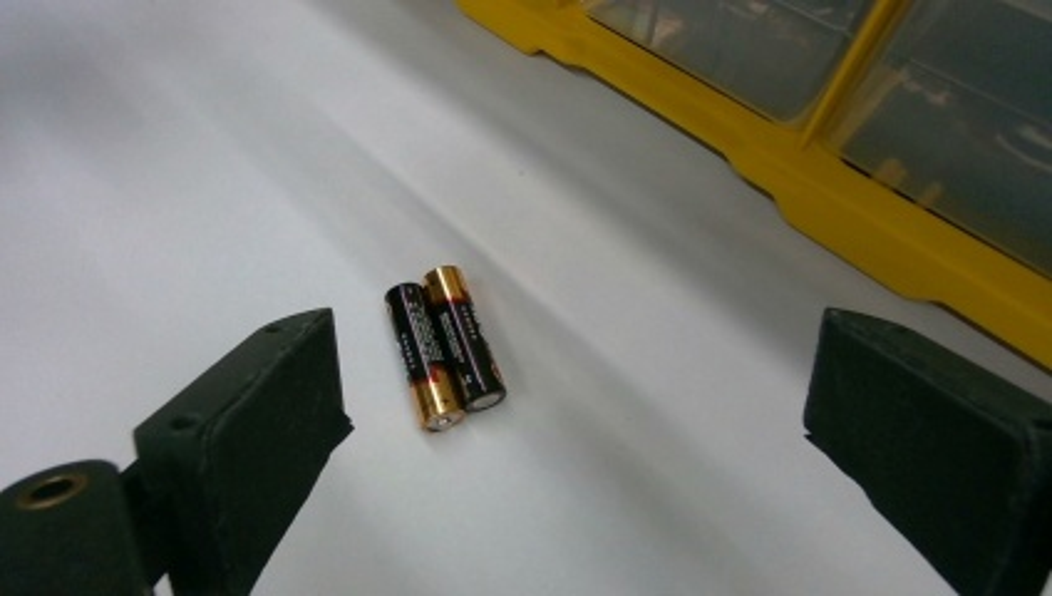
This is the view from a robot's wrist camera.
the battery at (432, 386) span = 5.0 cm
